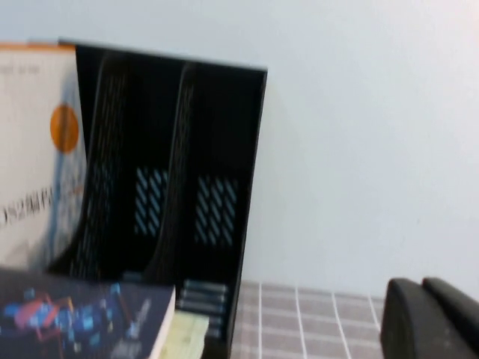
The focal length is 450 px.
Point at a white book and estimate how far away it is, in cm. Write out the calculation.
Position in the image: (42, 143)
Opposite edges: (43, 45), (43, 268)
Span in pixels = 268 - 45 = 223 px
Actual span ≈ 22.5 cm
Distance from the camera = focal length * actual span / span in pixels = 450 * 22.5 / 223 = 45.4 cm
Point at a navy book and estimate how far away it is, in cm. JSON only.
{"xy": [54, 317], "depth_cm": 26.4}
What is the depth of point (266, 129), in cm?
55.8
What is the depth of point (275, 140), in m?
0.562
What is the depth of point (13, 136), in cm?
41.1
